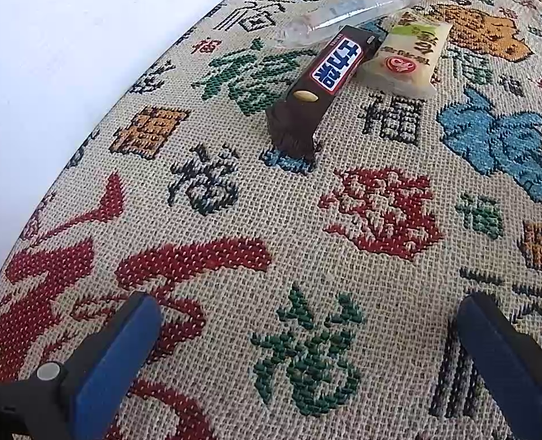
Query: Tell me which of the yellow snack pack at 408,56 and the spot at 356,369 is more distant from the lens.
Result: the yellow snack pack at 408,56
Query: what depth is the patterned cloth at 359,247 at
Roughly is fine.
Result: approx. 13 centimetres
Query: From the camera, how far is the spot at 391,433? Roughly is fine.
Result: approx. 9 centimetres
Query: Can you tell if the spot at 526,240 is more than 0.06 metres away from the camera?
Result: yep
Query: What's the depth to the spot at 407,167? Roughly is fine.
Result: approx. 15 centimetres
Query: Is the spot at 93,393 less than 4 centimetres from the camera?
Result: nope
